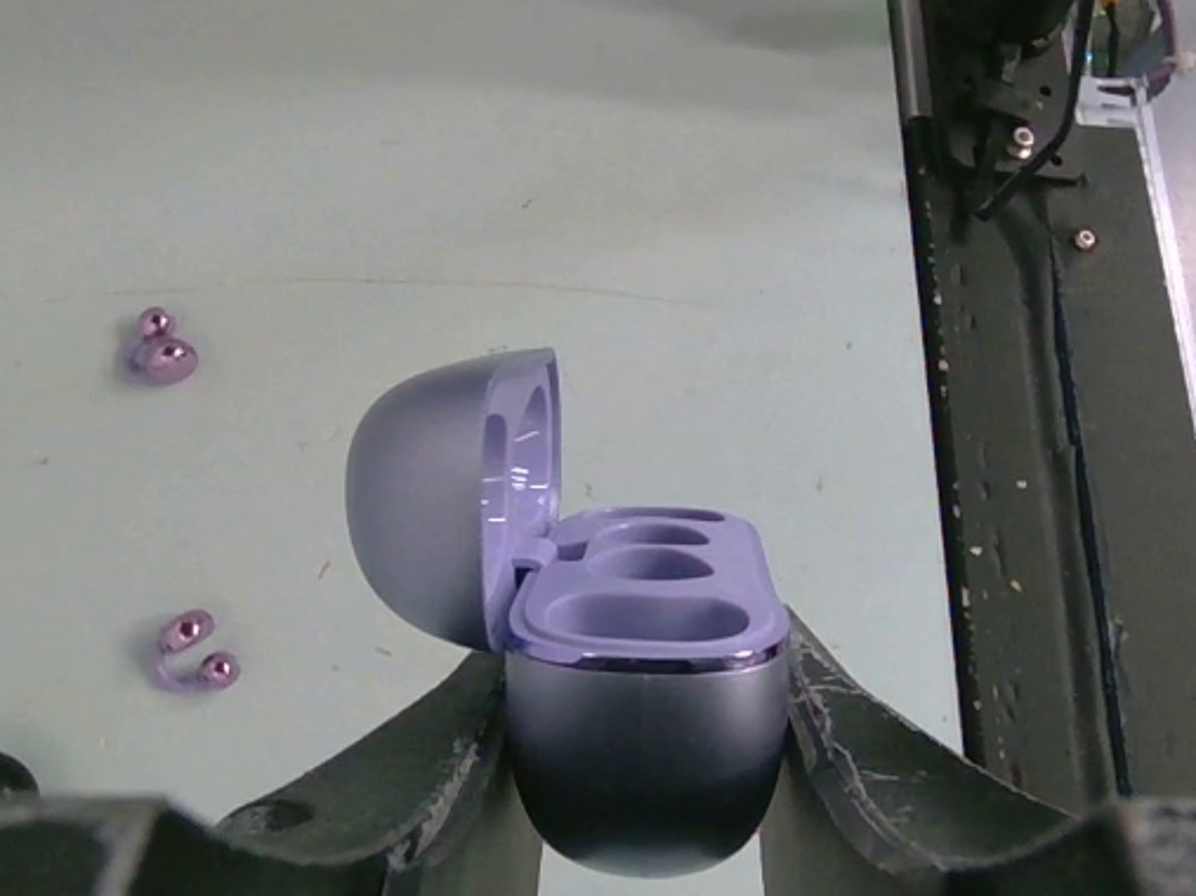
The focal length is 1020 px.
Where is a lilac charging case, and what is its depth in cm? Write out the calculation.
Pixel: (623, 607)
Opposite edges: (435, 371), (752, 834)
Apparent size = sqrt((752 - 435)**2 + (834 - 371)**2) = 561 px
Actual size ~ 5.3 cm
Distance = focal length * actual size / apparent size = 1020 * 5.3 / 561 = 9.6 cm
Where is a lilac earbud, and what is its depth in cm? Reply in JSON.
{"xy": [194, 626], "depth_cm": 34.6}
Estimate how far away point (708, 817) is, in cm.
9.2
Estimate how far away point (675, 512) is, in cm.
13.0
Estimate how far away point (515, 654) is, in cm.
9.4
